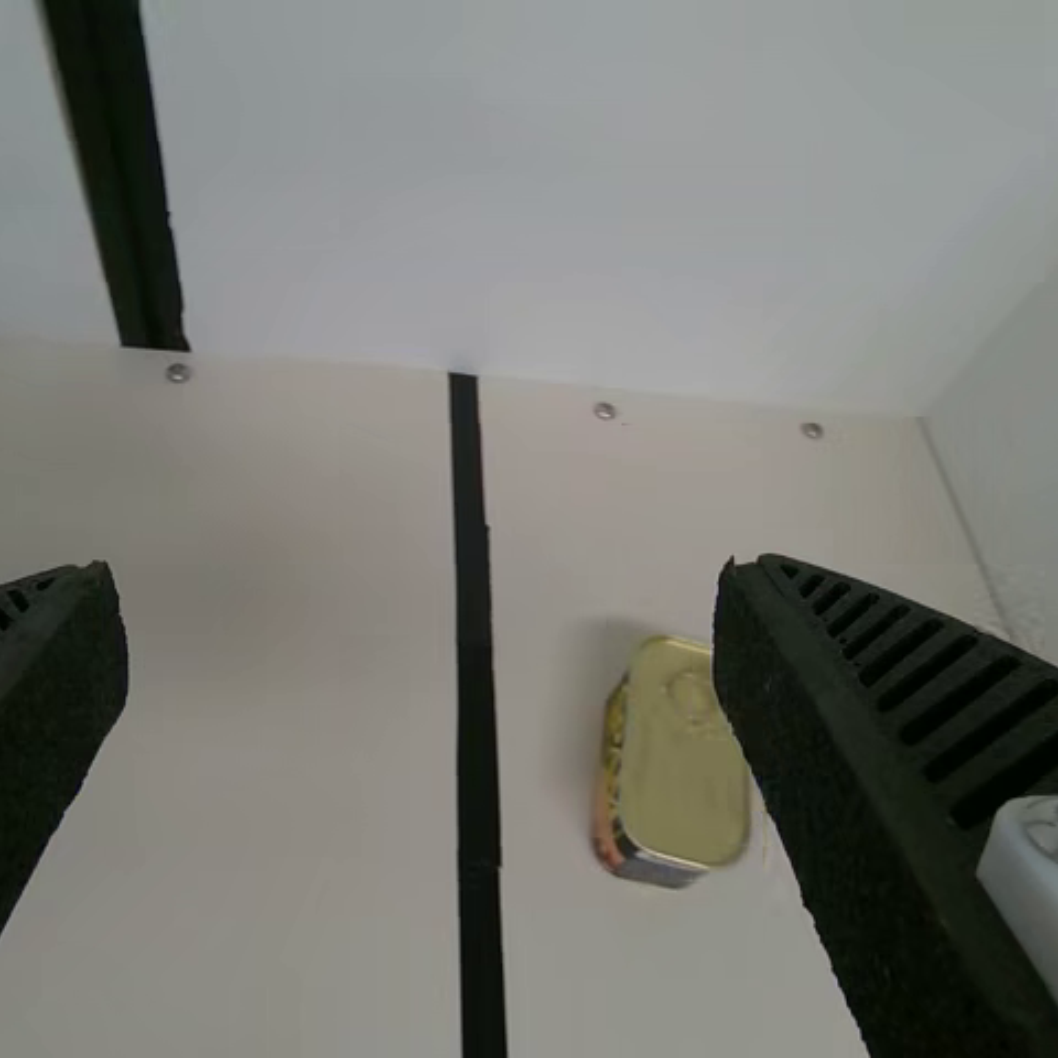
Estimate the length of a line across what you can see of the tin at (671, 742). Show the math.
Actual size ≈ 10.6 cm
Edge pixels: (671, 640), (671, 887)
Apparent size = 887 − 640 = 247 px
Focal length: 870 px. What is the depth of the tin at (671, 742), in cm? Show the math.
Depth = focal length × actual size / apparent size = 870 × 10.6 / 247 = 37.3 cm
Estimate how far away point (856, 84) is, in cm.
39.5
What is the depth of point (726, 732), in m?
0.377
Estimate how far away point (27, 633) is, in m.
0.094
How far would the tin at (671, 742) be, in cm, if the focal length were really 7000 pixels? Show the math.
Depth = focal length × actual size / apparent size = 7000 × 10.6 / 247 = 300.4 cm
